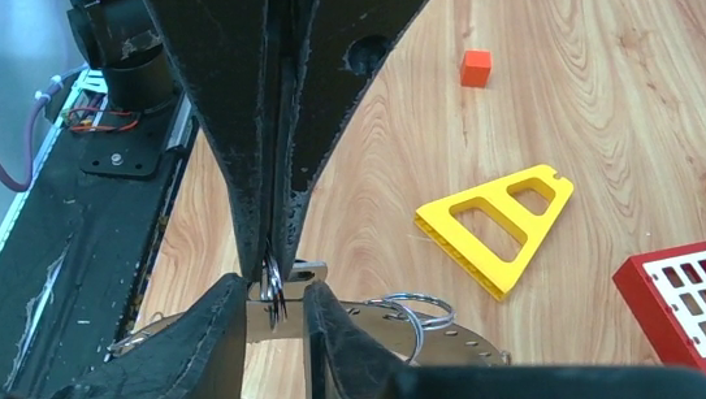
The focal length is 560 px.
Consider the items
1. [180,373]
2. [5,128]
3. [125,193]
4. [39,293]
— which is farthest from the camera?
[5,128]

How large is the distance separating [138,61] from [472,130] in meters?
0.312

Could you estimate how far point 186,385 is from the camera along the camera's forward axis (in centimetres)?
7.7

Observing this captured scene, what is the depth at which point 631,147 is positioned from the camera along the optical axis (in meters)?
0.540

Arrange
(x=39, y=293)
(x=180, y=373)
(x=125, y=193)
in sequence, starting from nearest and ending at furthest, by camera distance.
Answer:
(x=180, y=373), (x=39, y=293), (x=125, y=193)

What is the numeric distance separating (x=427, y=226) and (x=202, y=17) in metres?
0.394

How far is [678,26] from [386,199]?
1.355ft

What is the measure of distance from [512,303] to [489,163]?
0.140 meters

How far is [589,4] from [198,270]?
0.538 metres

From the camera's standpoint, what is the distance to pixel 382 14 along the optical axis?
8.8cm

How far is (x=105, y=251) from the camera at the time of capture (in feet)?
1.435

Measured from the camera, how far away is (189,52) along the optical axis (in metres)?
0.088

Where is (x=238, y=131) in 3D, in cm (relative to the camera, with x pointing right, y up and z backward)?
(-2.2, 1.3, -10.5)

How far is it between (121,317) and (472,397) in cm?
42.1

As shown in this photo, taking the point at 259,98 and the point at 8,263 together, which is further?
the point at 8,263

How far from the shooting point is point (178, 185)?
49.3 cm

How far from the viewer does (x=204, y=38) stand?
0.085 metres

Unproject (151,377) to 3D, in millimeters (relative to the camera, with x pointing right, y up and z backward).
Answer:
(-30, -26, -79)

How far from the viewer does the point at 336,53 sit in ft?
0.309

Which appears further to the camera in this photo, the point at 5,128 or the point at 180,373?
the point at 5,128

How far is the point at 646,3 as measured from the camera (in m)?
0.681

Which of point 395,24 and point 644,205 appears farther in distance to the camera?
point 644,205

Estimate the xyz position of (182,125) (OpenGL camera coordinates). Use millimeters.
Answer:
(-162, 70, -520)
